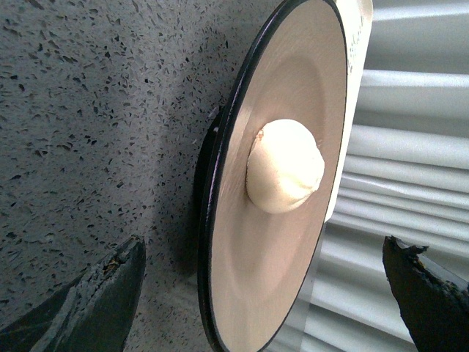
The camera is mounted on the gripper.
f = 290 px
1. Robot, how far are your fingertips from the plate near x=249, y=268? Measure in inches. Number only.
4.5
